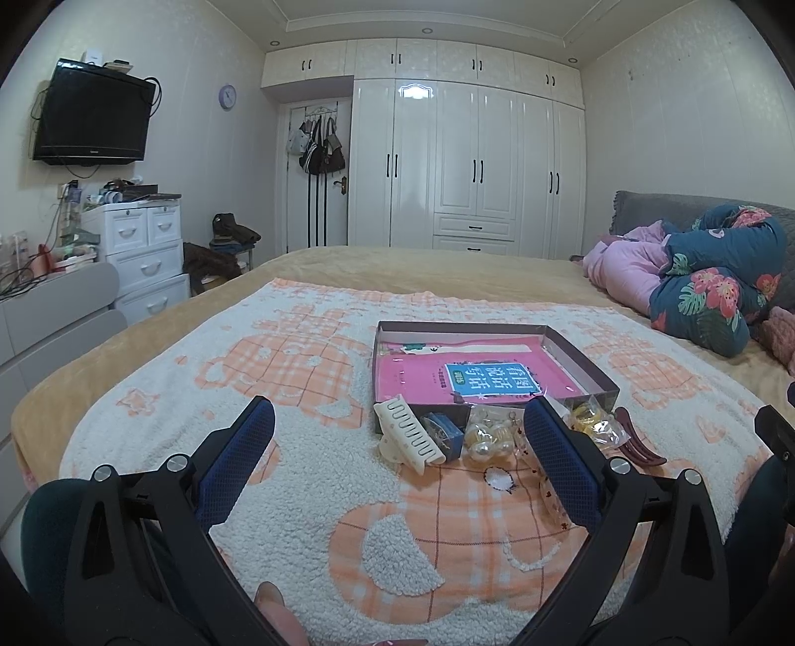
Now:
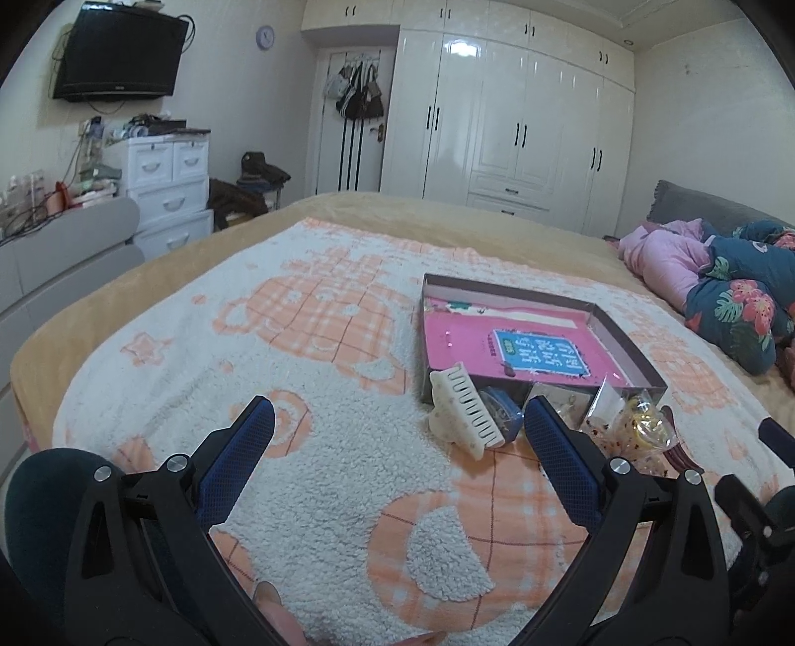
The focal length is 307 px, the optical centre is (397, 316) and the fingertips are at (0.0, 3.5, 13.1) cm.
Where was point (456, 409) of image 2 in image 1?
[397, 433]
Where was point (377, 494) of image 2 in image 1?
[335, 507]
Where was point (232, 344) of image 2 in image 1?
[212, 396]
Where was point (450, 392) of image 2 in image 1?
[390, 419]
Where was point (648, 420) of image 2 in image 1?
[595, 423]
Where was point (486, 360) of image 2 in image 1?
[436, 391]
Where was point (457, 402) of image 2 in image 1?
[397, 427]
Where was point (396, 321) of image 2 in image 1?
[354, 366]
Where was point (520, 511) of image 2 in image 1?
[465, 515]
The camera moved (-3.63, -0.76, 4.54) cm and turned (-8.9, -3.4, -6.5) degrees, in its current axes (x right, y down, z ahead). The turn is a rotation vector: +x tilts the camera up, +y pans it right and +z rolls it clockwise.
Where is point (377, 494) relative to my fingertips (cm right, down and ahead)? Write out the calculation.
Match in image 1: (335, 507)
Lens distortion: too large to triangulate
Estimated depth ≈ 17.6 cm
Right of the camera ≈ -1.3 cm
Down from the camera ≈ 11.6 cm
From the fingertips = (right, down, depth) - fingertips = (-1.3, 11.6, 17.6) - (0.0, 3.5, 13.1) = (-1.3, 8.1, 4.5) cm
Between the fingers? no
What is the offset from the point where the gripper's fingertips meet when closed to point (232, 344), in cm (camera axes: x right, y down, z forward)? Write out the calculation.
Match in image 1: (212, 396)
Lens distortion: too large to triangulate
Estimated depth ≈ 29.2 cm
Right of the camera ≈ -17.5 cm
Down from the camera ≈ 3.0 cm
From the fingertips = (right, down, depth) - fingertips = (-17.5, 3.0, 29.2) - (0.0, 3.5, 13.1) = (-17.5, -0.5, 16.1) cm
Between the fingers? no
